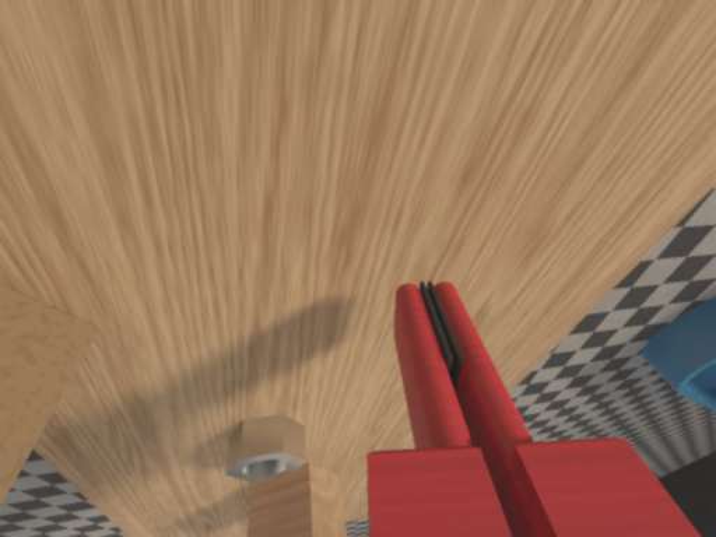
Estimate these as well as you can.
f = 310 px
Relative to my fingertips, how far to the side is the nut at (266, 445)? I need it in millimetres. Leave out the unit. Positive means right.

-60

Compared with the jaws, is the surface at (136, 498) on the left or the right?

left

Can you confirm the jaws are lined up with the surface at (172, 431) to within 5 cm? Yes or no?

no

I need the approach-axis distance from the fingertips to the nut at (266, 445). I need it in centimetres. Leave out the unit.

0.6

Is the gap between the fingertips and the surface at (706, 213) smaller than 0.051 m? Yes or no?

no

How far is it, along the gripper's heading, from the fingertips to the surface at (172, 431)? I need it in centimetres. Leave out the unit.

1.3

